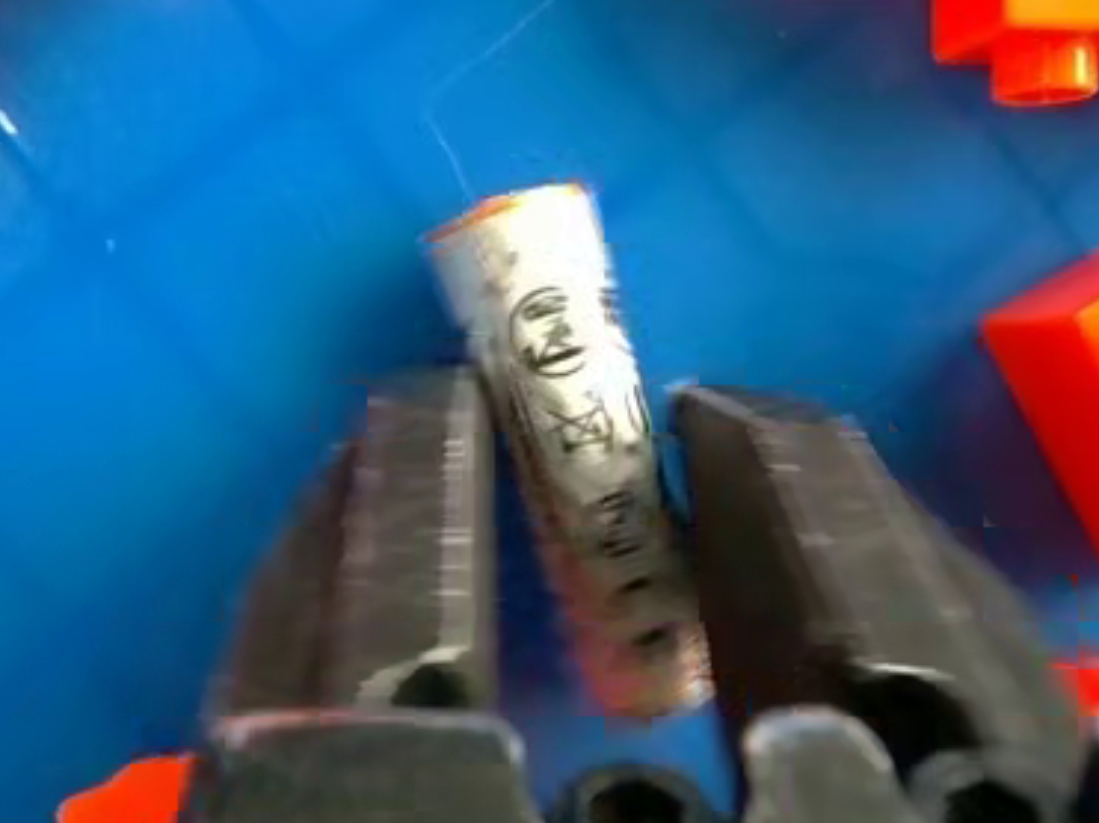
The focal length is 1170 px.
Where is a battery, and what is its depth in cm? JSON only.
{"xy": [570, 430], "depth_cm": 10.0}
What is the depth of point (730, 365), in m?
0.12
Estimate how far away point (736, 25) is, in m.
0.11
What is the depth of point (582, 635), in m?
0.11
